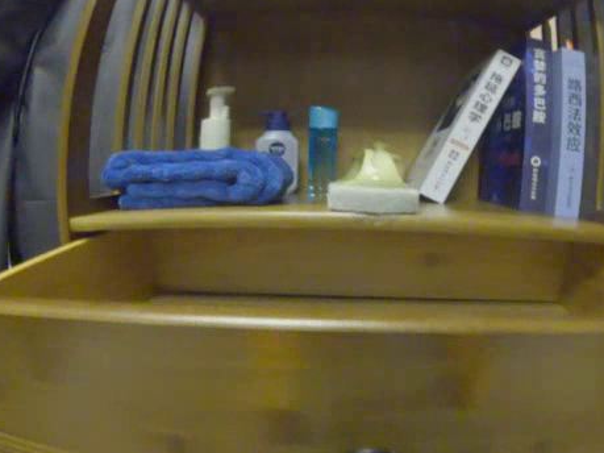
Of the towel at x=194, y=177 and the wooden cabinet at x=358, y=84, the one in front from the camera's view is the towel.
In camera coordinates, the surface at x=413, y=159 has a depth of 666 millimeters.
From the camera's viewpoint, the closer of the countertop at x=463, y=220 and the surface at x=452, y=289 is the countertop at x=463, y=220.
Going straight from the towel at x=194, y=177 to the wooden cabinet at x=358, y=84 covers 391 millimeters.
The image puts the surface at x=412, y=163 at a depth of 666 millimeters.
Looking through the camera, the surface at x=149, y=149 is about 537 millimeters away.
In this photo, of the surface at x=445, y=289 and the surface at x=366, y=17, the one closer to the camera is the surface at x=445, y=289.
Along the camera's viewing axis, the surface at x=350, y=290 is 464 millimeters out.
